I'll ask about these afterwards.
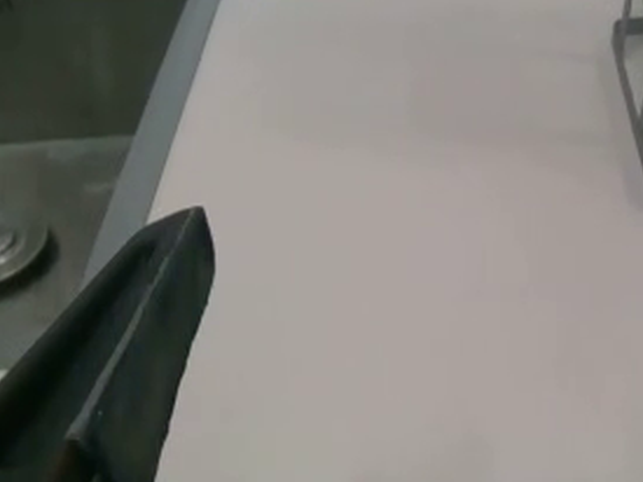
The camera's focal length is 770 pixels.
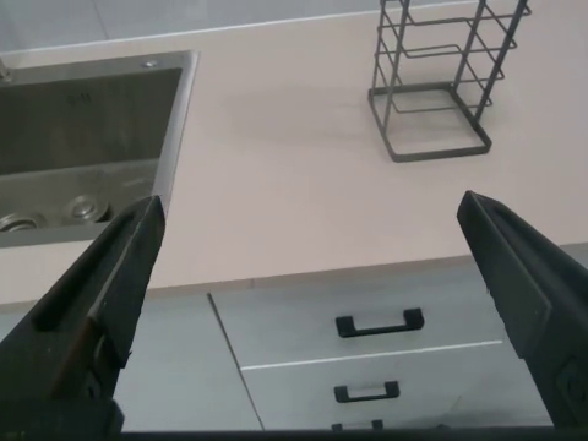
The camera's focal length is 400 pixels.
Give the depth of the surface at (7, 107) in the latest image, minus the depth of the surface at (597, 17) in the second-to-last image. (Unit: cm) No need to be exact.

23 centimetres.

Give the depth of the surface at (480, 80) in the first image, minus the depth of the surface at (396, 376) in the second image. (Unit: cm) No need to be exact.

-19 centimetres.

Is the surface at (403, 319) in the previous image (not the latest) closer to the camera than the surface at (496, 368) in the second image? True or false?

True.

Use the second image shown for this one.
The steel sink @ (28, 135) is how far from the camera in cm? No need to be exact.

About 75 centimetres.

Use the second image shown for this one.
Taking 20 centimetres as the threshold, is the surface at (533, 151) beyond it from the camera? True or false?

True.

